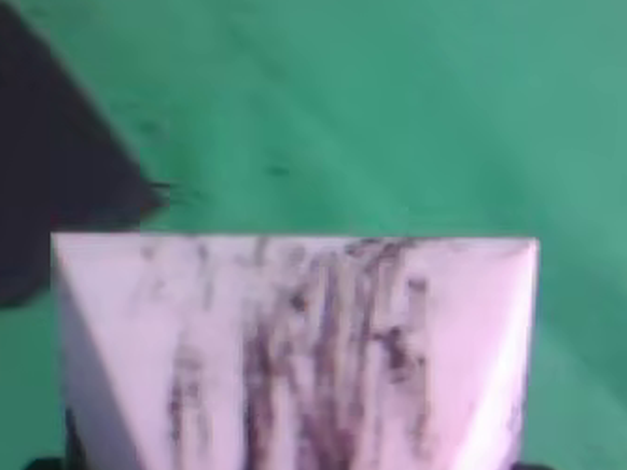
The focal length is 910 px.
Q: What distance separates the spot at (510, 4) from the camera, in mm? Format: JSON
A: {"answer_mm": 335}
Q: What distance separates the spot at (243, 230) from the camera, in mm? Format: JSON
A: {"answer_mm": 323}
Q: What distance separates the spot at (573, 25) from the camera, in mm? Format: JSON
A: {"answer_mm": 335}
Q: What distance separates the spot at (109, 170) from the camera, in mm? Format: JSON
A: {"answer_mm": 292}
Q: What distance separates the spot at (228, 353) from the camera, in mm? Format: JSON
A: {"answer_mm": 96}
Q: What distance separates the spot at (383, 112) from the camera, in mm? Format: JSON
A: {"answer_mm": 330}
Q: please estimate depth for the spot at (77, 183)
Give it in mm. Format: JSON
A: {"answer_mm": 291}
